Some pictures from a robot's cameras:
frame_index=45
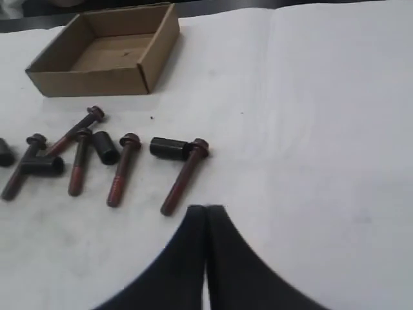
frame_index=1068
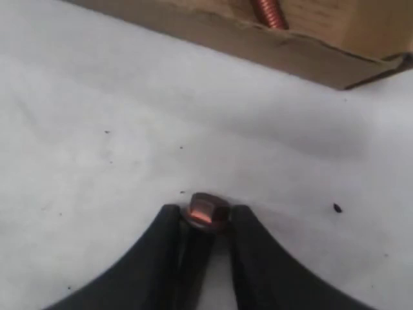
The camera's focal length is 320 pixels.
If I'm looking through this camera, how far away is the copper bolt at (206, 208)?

11.3 centimetres

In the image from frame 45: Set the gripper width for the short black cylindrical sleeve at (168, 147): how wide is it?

1.7 centimetres

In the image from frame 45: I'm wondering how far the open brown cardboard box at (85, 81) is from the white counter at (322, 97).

26.4 centimetres

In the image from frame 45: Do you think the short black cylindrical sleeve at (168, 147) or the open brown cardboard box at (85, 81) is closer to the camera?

The short black cylindrical sleeve

